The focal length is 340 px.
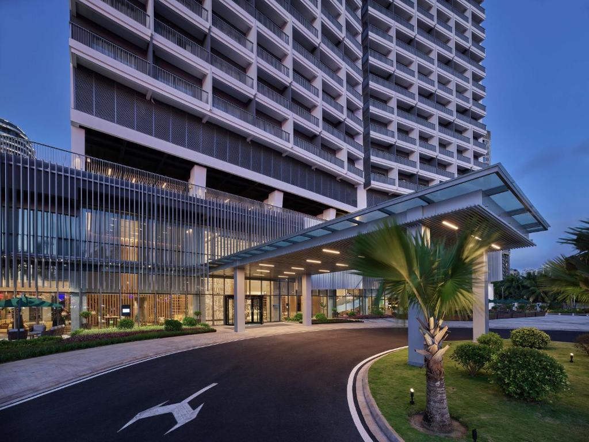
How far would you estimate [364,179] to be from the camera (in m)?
49.9

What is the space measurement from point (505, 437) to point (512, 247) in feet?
38.9

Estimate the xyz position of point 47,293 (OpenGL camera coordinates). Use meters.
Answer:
(-15.67, -4.58, -21.45)

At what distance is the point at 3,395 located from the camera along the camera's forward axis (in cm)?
924

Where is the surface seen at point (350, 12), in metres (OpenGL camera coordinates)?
(8.02, 30.11, -48.84)

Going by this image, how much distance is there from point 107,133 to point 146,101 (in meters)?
4.63

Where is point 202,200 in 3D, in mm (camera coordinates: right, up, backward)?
(-8043, 1779, -29469)

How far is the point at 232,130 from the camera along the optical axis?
33.8 m

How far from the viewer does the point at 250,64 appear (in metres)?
35.1

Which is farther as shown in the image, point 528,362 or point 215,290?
point 215,290

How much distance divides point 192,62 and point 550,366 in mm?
31898

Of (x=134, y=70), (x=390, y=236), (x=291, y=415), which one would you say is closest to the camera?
(x=390, y=236)

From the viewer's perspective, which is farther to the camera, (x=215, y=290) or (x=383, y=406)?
(x=215, y=290)

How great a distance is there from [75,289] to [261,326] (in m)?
14.2

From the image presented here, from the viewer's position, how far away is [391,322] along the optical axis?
3531 cm

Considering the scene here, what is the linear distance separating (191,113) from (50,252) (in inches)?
643

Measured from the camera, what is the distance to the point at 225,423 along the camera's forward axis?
7.22 metres

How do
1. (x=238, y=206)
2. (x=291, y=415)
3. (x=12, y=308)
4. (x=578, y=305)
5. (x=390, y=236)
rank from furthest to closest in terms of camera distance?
(x=578, y=305) → (x=238, y=206) → (x=12, y=308) → (x=291, y=415) → (x=390, y=236)

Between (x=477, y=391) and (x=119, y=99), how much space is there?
29.5 meters

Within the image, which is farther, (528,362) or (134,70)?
(134,70)

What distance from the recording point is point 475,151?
63.8 meters

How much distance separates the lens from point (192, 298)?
92.0 feet

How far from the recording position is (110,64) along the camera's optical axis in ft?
82.9
